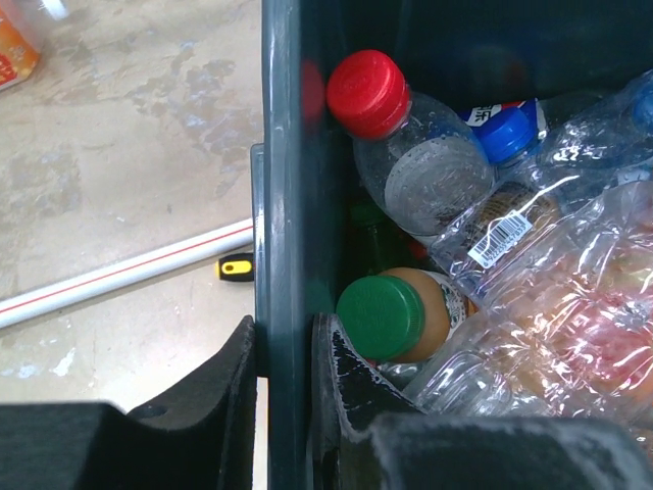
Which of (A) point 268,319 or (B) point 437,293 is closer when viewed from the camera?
(A) point 268,319

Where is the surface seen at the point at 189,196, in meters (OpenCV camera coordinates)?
(-0.152, -0.054, 0.485)

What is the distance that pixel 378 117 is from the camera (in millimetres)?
185

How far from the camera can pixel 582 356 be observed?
7.49 inches

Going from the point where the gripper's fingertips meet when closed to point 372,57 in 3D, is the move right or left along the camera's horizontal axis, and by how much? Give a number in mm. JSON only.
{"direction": "right", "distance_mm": 29}

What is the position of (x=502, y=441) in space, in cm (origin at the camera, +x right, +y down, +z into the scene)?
(1.3, 1.5, 3.3)

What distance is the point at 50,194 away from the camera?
1.556 feet

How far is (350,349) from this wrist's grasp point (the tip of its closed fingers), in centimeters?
4.3

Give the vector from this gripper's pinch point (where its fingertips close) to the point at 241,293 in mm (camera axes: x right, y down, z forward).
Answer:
(-81, 26, 318)

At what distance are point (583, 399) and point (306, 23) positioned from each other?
18.4 centimetres

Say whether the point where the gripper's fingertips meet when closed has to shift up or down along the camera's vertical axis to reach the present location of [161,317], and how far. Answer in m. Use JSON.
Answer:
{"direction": "down", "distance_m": 0.051}

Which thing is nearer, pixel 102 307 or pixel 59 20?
pixel 102 307

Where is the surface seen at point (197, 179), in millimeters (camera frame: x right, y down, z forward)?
(-144, -73, 490)

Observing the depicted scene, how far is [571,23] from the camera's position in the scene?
21.6 centimetres

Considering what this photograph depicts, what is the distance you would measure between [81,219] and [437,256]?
1.332 ft

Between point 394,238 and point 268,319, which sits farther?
point 394,238

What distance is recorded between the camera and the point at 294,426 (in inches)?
4.73

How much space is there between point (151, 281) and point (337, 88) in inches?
13.87

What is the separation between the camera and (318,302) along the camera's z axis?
150mm

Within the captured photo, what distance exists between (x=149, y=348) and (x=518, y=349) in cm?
37.2

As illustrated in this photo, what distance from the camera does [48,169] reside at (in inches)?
18.91

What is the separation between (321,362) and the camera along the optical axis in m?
0.10

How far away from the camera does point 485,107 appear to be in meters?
0.27

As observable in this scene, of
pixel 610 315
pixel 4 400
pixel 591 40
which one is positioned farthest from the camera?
pixel 4 400

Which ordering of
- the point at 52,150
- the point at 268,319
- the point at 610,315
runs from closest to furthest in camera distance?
the point at 268,319
the point at 610,315
the point at 52,150

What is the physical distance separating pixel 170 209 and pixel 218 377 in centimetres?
42.4

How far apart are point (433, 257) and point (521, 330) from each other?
0.06 meters
